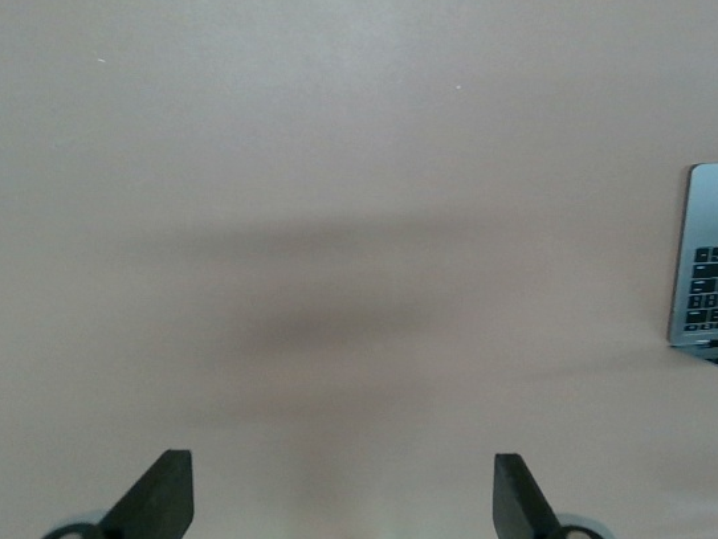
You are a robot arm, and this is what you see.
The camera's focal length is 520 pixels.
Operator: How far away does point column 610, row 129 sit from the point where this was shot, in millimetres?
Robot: 513 millimetres.
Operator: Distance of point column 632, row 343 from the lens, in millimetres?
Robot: 584 millimetres.
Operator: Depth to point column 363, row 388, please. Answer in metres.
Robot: 0.578 metres.
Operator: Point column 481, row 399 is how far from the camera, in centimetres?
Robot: 59.2 centimetres.
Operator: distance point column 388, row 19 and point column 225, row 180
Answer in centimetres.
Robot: 21.6 centimetres.
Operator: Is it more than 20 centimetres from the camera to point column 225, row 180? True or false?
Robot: True.
